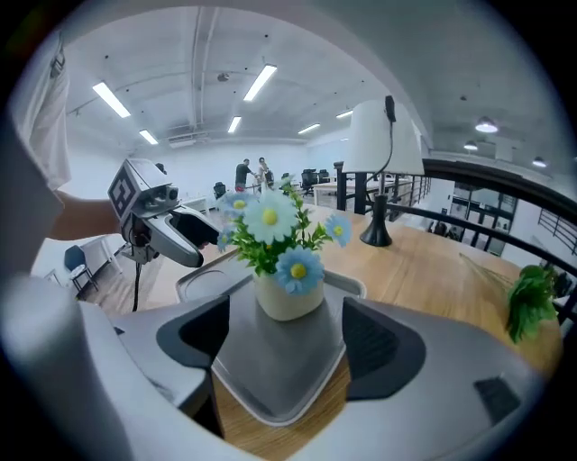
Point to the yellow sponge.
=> Not visible
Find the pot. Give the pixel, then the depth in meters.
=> (288, 307), 0.16 m
